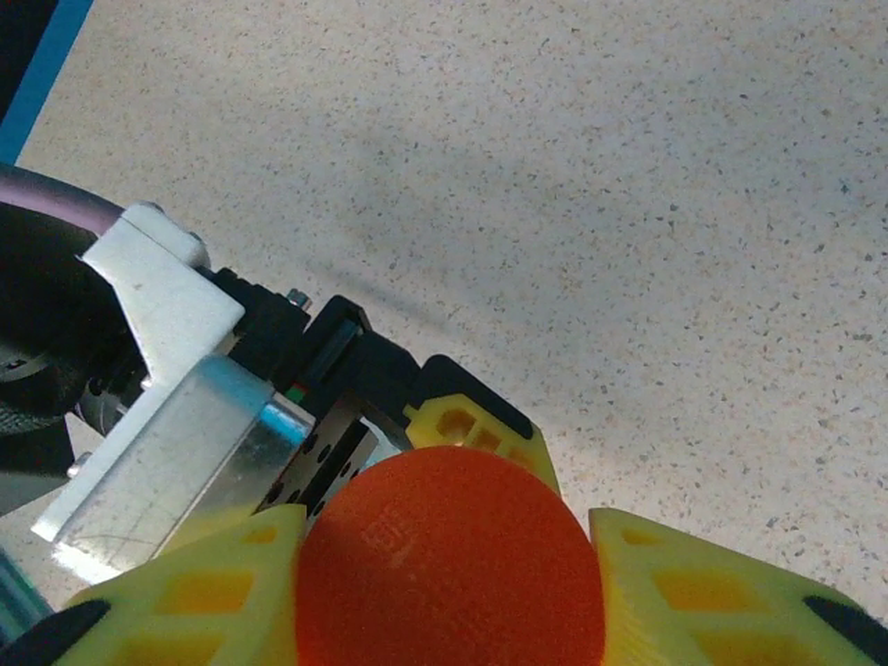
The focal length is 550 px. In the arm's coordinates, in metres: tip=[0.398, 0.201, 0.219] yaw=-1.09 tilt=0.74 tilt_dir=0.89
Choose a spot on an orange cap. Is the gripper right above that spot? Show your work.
Orange cap: at (446, 561)
Going straight down, the gripper lands at: (454, 540)
Error right in the picture ≈ 0.004 m
Error up in the picture ≈ -0.001 m
Picture right, in the arm's axes = (cos(yaw), sin(yaw)) = (cos(-1.09), sin(-1.09)) = (0.462, -0.887)
Picture up, in the arm's axes = (-sin(yaw), cos(yaw)) = (0.887, 0.462)
Move = error right * picture right + error up * picture up = 0.004 * (0.462, -0.887) + (-0.001) * (0.887, 0.462) = (0.001, -0.004) m
Goal = tip + move = (0.398, 0.201) + (0.001, -0.004) = (0.399, 0.197) m
Distance to move = sqrt(0.001^2 + (-0.004)^2) = 0.004 m
Lined up (within 0.02 m)? 0.004 < 0.02, so yes
